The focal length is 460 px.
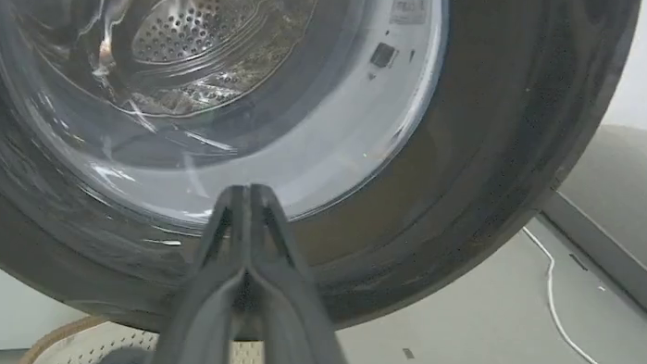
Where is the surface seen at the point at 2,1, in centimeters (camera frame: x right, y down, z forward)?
(-23.5, -13.3, 29.8)

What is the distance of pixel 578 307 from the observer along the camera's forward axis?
1220mm

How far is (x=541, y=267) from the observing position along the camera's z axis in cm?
133.8

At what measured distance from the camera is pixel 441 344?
921 millimetres

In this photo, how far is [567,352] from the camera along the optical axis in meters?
1.064

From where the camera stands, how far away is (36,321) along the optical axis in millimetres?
486

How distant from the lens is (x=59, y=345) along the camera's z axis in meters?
0.431

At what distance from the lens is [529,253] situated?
1.381 metres

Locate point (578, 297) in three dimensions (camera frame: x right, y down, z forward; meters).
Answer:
(0.654, 0.299, 1.266)

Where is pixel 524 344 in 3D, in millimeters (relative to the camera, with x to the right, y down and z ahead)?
(423, 345, 1032)

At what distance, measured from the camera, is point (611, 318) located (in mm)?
1240

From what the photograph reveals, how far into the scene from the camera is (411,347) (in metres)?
0.881
